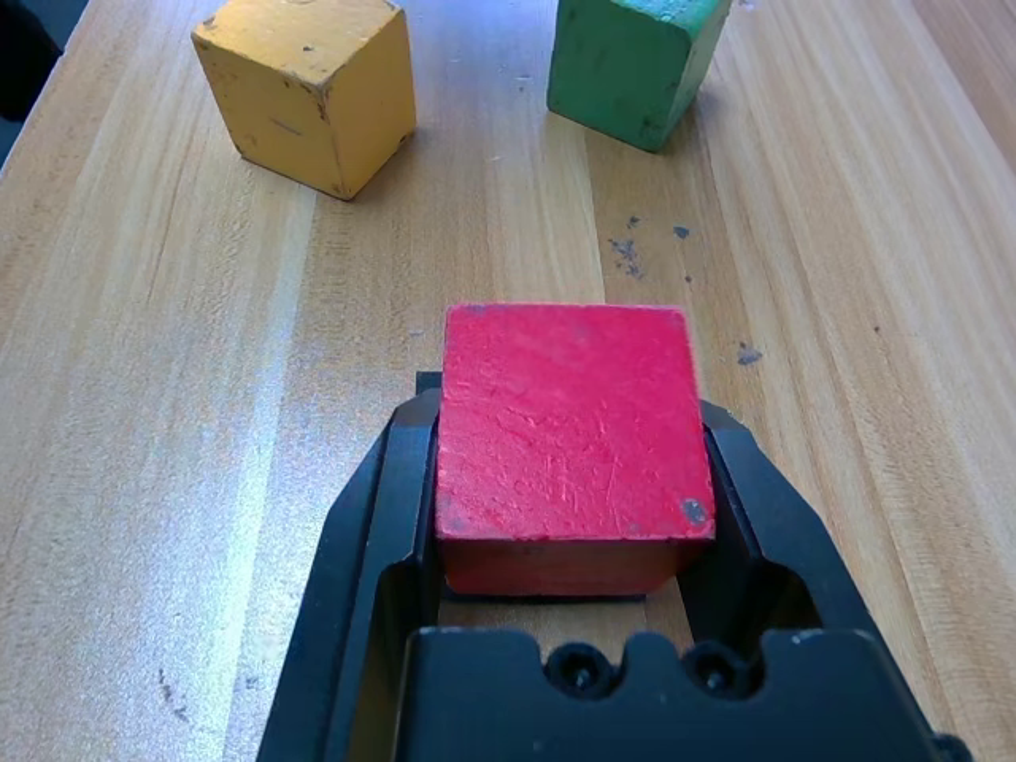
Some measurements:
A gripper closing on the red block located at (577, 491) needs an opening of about 0.041 metres.
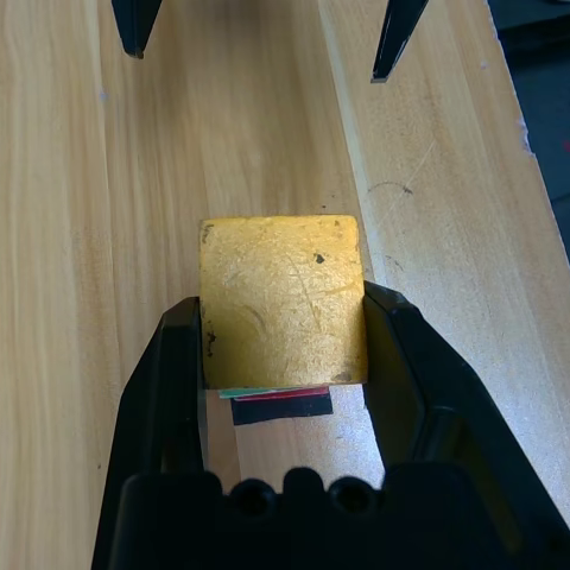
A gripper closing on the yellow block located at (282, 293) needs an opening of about 0.038 metres.
